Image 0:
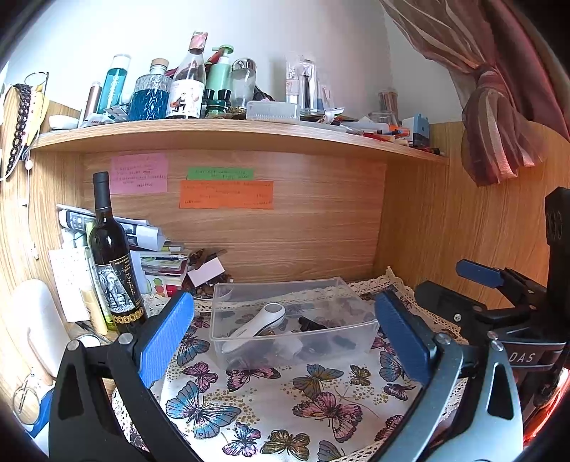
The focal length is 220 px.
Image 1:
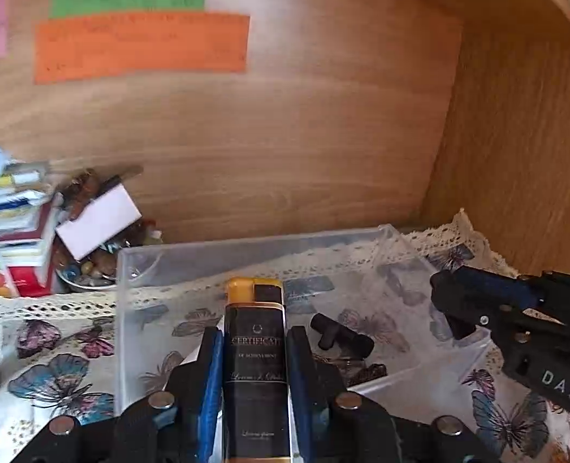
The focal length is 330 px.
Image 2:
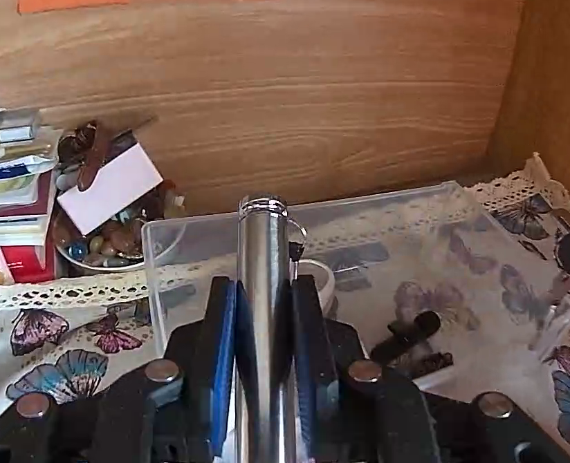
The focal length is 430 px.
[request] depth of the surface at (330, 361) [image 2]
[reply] Around 86 millimetres.
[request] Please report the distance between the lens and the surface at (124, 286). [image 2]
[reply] Around 282 millimetres.
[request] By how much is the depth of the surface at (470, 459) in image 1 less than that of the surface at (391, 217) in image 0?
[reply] 487 millimetres.
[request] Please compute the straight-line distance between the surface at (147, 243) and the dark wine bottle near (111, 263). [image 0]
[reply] Around 87 millimetres.
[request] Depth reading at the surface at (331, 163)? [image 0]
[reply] Around 507 millimetres.
